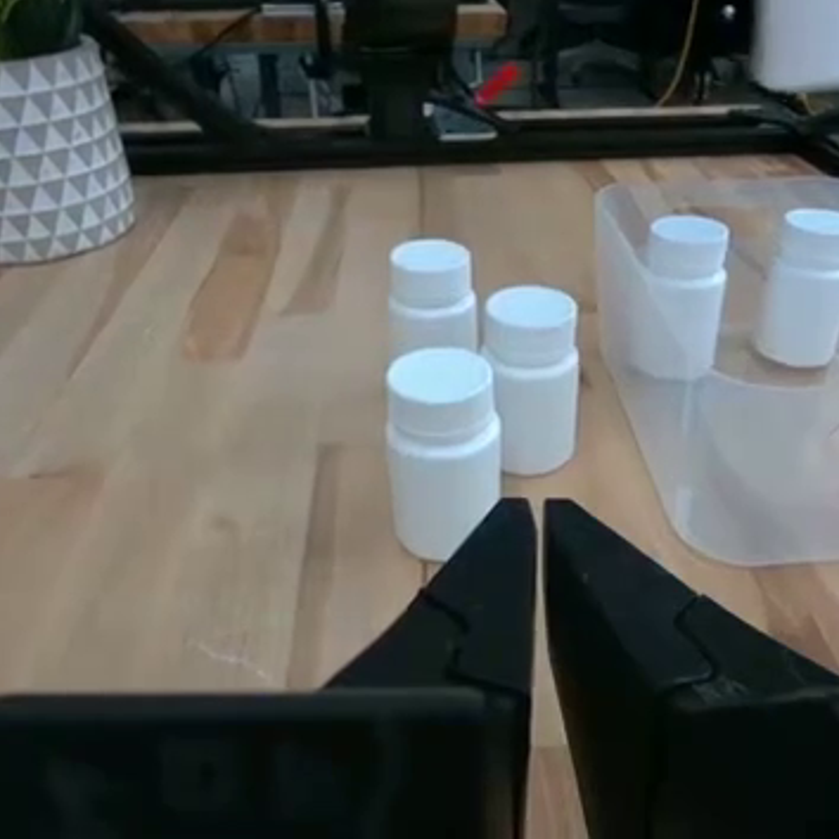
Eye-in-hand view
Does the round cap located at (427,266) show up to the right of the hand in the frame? No
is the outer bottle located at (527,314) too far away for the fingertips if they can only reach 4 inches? Yes
